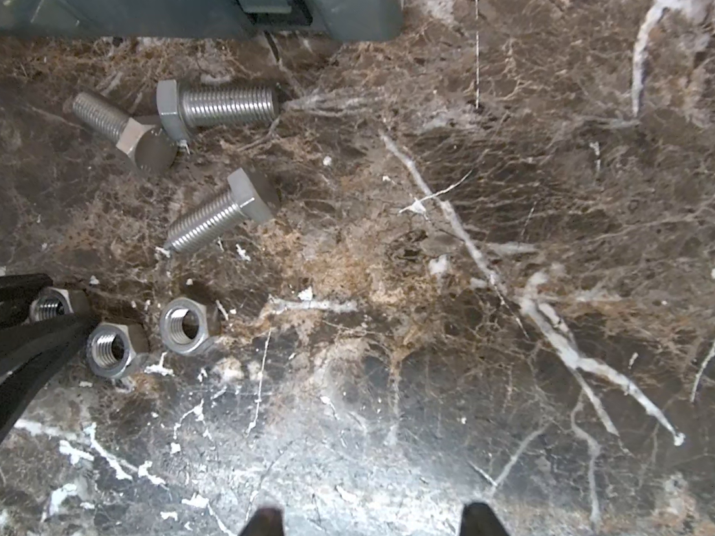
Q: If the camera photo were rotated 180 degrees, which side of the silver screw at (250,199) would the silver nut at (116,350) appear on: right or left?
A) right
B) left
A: A
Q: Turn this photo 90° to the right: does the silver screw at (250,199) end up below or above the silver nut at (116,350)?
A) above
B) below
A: B
